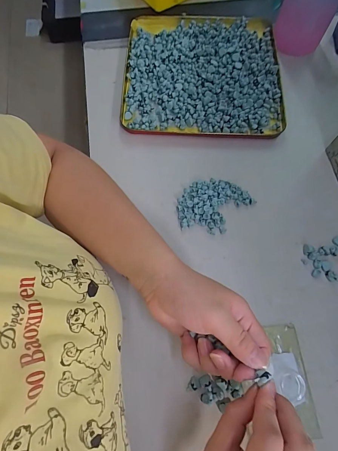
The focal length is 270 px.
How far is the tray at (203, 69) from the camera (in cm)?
42.5
